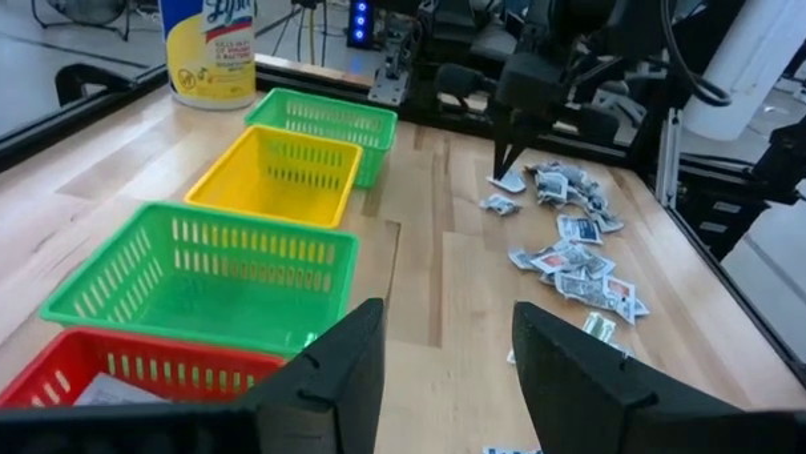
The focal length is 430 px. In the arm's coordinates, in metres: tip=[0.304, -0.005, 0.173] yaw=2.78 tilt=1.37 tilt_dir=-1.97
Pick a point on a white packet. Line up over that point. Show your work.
White packet: at (112, 390)
Where the gripper would land: below the image
Error right in the image ≈ -0.140 m
Error up in the image ≈ 0.062 m
Image right, in the arm's axes = (cos(yaw), sin(yaw)) = (cos(2.78), sin(2.78)) = (-0.935, 0.354)
Image up, in the arm's axes = (-sin(yaw), cos(yaw)) = (-0.354, -0.935)
Move = error right × image right + error up × image up = -0.140 × (-0.935, 0.354) + 0.062 × (-0.354, -0.935) = (0.109, -0.108) m
New position = tip + move = (0.304, -0.005) + (0.109, -0.108) = (0.413, -0.113) m
Length of the move = √(0.109² + (-0.108)²) = 0.153 m
Lined up before moving (within 0.02 m)? 0.153 ≥ 0.02, so no
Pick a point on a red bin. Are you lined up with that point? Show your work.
Red bin: at (65, 378)
Where the gripper would land: below the image
Error right in the image ≈ -0.158 m
Error up in the image ≈ 0.059 m
Image right, in the arm's axes = (cos(yaw), sin(yaw)) = (cos(2.78), sin(2.78)) = (-0.935, 0.354)
Image up, in the arm's axes = (-sin(yaw), cos(yaw)) = (-0.354, -0.935)
Move = error right × image right + error up × image up = -0.158 × (-0.935, 0.354) + 0.059 × (-0.354, -0.935) = (0.127, -0.111) m
New position = tip + move = (0.304, -0.005) + (0.127, -0.111) = (0.431, -0.116) m
Length of the move = √(0.127² + (-0.111)²) = 0.169 m
Lined up (within 0.02 m)? 0.169 ≥ 0.02, so no
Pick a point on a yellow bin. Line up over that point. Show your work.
Yellow bin: at (273, 173)
Where the gripper would land: below the image
Error right in the image ≈ -0.136 m
Error up in the image ≈ 0.336 m
Image right, in the arm's axes = (cos(yaw), sin(yaw)) = (cos(2.78), sin(2.78)) = (-0.935, 0.354)
Image up, in the arm's axes = (-sin(yaw), cos(yaw)) = (-0.354, -0.935)
Move = error right × image right + error up × image up = -0.136 × (-0.935, 0.354) + 0.336 × (-0.354, -0.935) = (0.008, -0.362) m
New position = tip + move = (0.304, -0.005) + (0.008, -0.362) = (0.312, -0.367) m
Length of the move = √(0.008² + (-0.362)²) = 0.362 m
Lined up before moving (within 0.02 m)? 0.362 ≥ 0.02, so no
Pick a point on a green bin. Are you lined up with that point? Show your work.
Green bin: at (205, 274)
Where the gripper would land: below the image
Error right in the image ≈ -0.142 m
Error up in the image ≈ 0.180 m
Image right, in the arm's axes = (cos(yaw), sin(yaw)) = (cos(2.78), sin(2.78)) = (-0.935, 0.354)
Image up, in the arm's axes = (-sin(yaw), cos(yaw)) = (-0.354, -0.935)
Move = error right × image right + error up × image up = -0.142 × (-0.935, 0.354) + 0.180 × (-0.354, -0.935) = (0.069, -0.219) m
New position = tip + move = (0.304, -0.005) + (0.069, -0.219) = (0.373, -0.224) m
Length of the move = √(0.069² + (-0.219)²) = 0.230 m
Lined up (within 0.02 m)? 0.230 ≥ 0.02, so no
